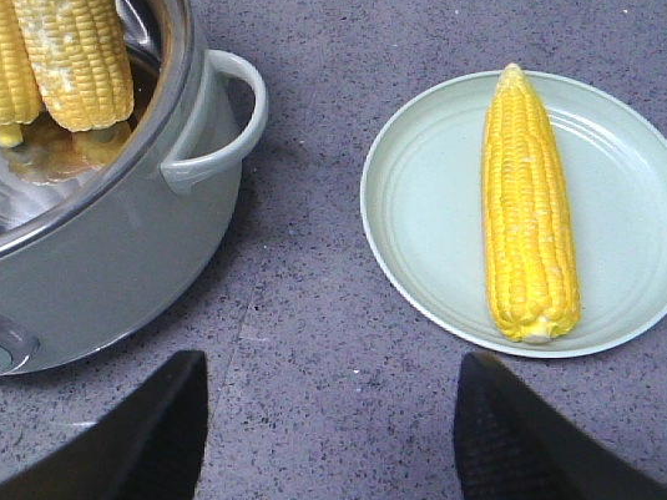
Prompt: For a person standing where the camera is and facing the same way, which hand, left or right, is nearer to the pot at 55,268?
Response: Left

Prompt: If I poke the corn on its left side, will it slide toward the centre of the photo?
Response: No

Prompt: Someone directly behind the camera, looking where it looks, wants to face the green plate at 637,225. Should they turn right or left?
Response: Right

Prompt: If the gripper's lateral error is its position minus the corn's, with rightward positive in the camera view, is that error negative or positive?
Response: Negative

